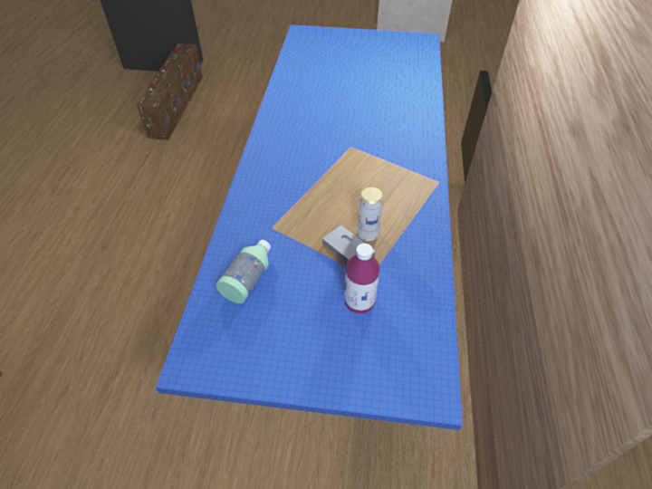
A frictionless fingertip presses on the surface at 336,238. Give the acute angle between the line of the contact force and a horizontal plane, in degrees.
90

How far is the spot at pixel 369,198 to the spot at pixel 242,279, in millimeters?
329

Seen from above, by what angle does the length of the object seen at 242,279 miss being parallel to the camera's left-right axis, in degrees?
65

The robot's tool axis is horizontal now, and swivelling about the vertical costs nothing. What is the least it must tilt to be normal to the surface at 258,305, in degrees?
90

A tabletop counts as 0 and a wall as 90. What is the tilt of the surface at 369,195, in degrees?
1

